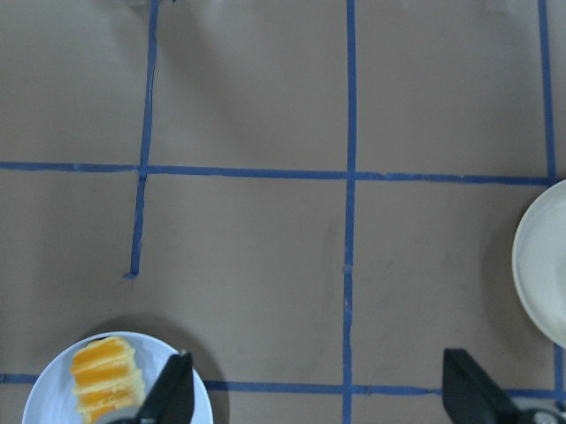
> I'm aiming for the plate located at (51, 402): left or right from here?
left
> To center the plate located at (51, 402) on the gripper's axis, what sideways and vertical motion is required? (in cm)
left 27, then down 18
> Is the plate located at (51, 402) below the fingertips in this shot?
Yes.
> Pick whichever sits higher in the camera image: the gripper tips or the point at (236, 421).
The gripper tips.
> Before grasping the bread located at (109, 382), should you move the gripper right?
No.
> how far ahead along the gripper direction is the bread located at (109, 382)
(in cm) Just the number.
24
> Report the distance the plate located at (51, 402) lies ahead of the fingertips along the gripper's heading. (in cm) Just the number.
26
